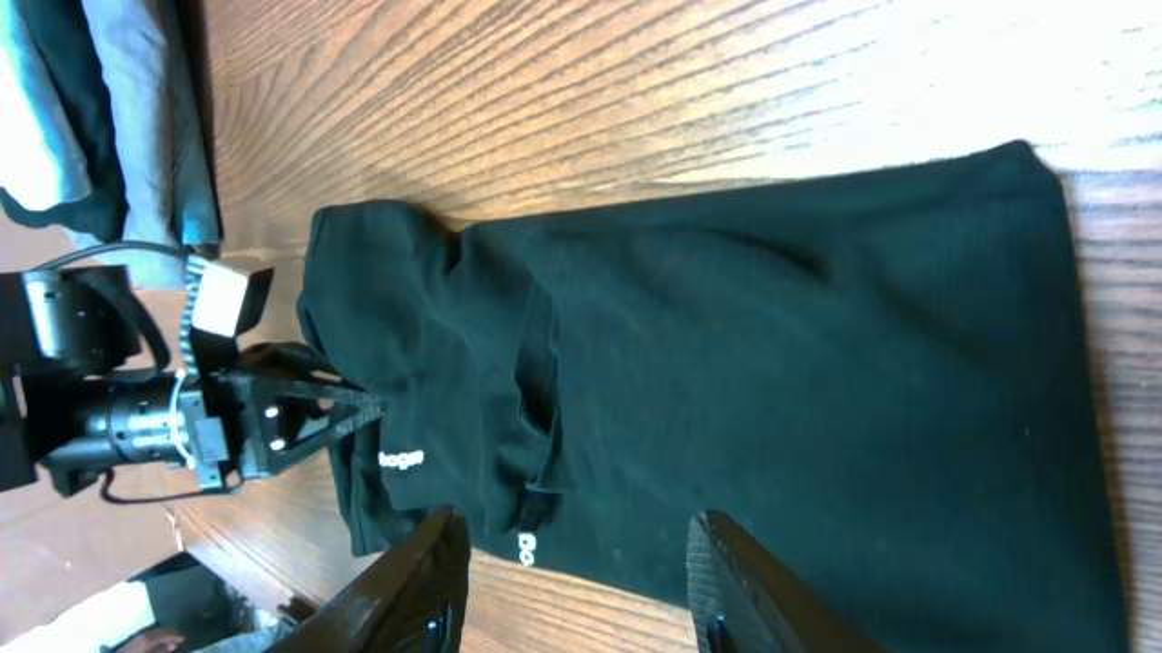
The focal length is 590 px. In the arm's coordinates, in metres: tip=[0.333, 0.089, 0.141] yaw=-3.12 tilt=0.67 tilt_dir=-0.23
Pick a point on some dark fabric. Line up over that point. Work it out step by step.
Dark fabric: at (785, 354)
Spot straight below the gripper: (823, 340)
Gap right in the picture ~ -0.012 m
Gap up in the picture ~ -0.008 m
Picture right, in the arm's axes = (cos(yaw), sin(yaw)) = (cos(-3.12), sin(-3.12)) = (-1.000, -0.022)
Picture up, in the arm's axes = (-sin(yaw), cos(yaw)) = (0.022, -1.000)
Move = gap right * picture right + gap up * picture up = -0.012 * (-1.000, -0.022) + (-0.008) * (0.022, -1.000) = (0.012, 0.008) m
Target = tip + move = (0.333, 0.089) + (0.012, 0.008) = (0.345, 0.097) m
Length of the move = sqrt(0.012**2 + 0.008**2) = 0.014 m
Lined up to begin with (within 0.02 m)? 0.014 < 0.02, so yes
